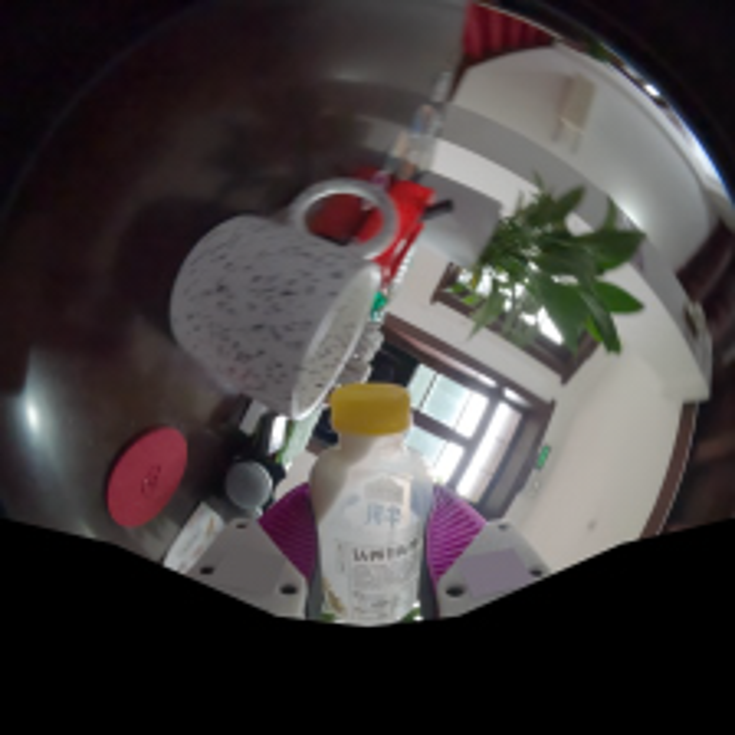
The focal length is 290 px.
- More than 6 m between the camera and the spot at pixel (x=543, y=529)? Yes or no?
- no
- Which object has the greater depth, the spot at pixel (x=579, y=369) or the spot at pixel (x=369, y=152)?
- the spot at pixel (x=579, y=369)
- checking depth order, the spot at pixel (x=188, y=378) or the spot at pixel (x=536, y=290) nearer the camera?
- the spot at pixel (x=188, y=378)
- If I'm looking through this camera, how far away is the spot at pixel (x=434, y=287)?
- 3.07 m
